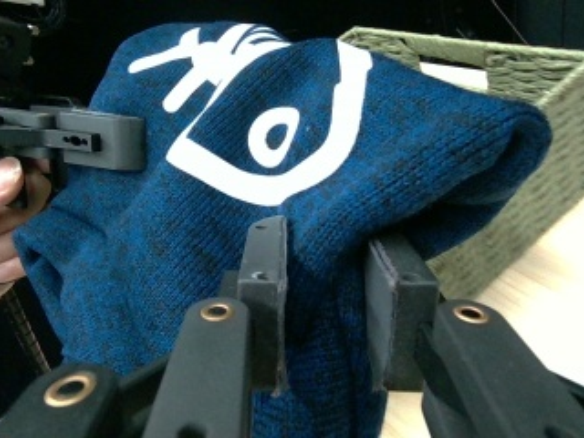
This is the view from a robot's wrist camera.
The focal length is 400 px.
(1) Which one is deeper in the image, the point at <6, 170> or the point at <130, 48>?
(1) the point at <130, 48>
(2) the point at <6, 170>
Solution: 1
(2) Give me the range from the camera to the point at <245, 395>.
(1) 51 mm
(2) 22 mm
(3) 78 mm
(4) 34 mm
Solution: 1
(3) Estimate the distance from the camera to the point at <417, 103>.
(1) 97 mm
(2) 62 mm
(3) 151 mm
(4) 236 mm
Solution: 1
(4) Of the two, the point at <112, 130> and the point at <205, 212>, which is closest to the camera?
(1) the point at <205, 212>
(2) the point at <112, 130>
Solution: 1
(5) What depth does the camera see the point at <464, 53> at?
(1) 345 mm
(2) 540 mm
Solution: 1
